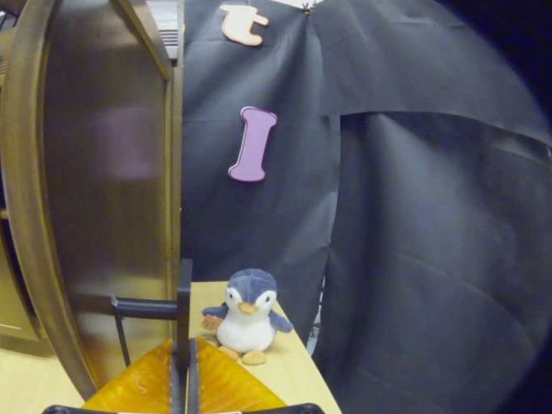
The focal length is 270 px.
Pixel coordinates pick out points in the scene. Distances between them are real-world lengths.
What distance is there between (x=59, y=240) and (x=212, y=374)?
0.09m

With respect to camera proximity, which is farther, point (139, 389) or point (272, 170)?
point (272, 170)

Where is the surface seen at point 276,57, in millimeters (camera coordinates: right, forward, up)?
(68, 940, 707)

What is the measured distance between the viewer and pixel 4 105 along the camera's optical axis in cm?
4.6

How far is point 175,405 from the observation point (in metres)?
0.06

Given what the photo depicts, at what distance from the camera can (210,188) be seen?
92.7cm

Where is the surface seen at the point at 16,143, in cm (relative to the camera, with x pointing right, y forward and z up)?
(-8.1, 5.2, 3.0)

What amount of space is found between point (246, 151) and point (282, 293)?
70.5cm

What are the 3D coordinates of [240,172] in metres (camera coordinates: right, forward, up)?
(-0.125, 0.961, 0.146)

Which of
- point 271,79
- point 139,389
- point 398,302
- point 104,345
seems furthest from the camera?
point 271,79

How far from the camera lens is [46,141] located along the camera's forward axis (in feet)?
0.20

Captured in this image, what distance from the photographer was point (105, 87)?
0.11 m

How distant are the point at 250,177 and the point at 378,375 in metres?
0.91

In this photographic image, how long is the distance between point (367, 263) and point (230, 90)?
0.83 meters

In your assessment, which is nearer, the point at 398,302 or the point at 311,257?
the point at 398,302

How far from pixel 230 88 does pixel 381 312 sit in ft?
3.27

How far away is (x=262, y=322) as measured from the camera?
0.50 m

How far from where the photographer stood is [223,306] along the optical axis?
53.3 cm

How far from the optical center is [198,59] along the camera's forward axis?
31.67 inches

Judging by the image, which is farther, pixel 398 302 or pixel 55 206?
pixel 398 302

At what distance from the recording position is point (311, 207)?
3.586 ft

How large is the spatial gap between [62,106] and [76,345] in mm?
120

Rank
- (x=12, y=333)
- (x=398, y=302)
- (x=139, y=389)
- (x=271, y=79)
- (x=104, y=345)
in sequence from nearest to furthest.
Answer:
(x=139, y=389), (x=104, y=345), (x=12, y=333), (x=398, y=302), (x=271, y=79)
